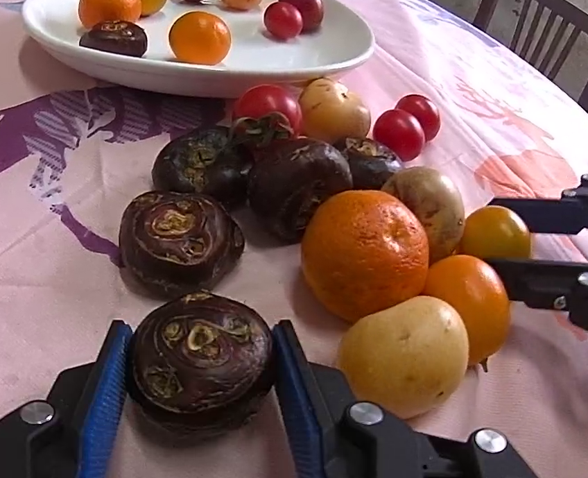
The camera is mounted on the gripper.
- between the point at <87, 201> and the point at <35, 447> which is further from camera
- I think the point at <87, 201>.
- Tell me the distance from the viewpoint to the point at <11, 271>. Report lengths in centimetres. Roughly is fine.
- Roughly 13 cm from the viewpoint.
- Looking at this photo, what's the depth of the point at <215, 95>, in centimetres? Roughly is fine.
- I'd estimate 21 cm.
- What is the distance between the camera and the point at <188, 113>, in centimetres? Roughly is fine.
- About 22 cm from the camera.
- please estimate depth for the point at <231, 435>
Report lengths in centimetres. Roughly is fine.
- That's 12 cm.
